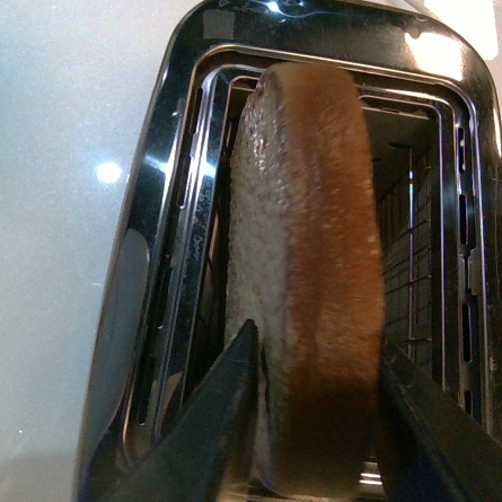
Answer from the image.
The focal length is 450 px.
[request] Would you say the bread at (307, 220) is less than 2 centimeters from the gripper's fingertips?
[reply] No.
